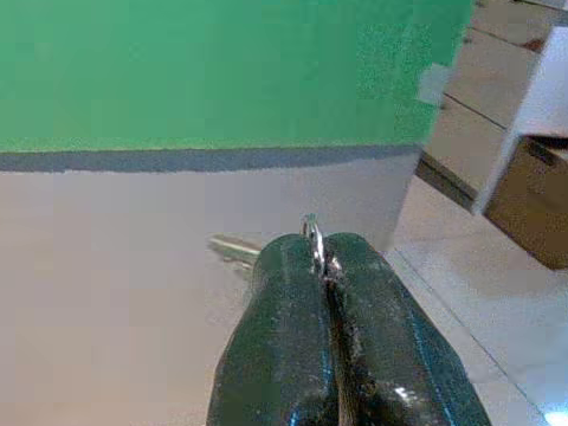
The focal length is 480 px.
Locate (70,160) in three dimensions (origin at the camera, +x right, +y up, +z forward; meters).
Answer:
(-0.212, 0.052, 0.474)

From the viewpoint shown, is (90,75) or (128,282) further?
(128,282)

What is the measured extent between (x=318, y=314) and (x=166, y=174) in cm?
47.5

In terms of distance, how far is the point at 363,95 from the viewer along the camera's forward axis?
1.739 ft

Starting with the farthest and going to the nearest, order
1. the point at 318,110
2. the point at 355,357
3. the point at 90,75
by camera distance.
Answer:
the point at 318,110 → the point at 90,75 → the point at 355,357

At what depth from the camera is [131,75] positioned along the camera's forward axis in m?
0.434

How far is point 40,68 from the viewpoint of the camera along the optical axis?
0.406 metres

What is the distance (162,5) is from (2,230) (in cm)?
28.1

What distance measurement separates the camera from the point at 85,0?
1.278 feet

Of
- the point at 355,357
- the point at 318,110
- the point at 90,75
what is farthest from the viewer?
the point at 318,110

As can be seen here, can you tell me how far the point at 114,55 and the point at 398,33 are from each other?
0.926 feet

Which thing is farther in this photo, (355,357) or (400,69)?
(400,69)

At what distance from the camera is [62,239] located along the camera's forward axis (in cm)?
51.9

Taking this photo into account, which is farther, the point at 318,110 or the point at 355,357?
the point at 318,110

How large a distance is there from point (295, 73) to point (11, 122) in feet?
0.878

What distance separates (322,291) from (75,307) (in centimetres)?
57.2

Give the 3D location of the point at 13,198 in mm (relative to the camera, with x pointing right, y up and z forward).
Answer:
(-270, 14, 476)

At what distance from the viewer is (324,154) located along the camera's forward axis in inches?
22.60

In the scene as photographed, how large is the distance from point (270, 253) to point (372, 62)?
46.5 centimetres

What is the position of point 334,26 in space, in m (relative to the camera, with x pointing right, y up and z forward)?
(0.049, 0.182, 0.474)

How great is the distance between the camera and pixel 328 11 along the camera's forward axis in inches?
18.24

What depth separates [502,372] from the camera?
41.34 inches

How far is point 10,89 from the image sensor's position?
1.335 ft
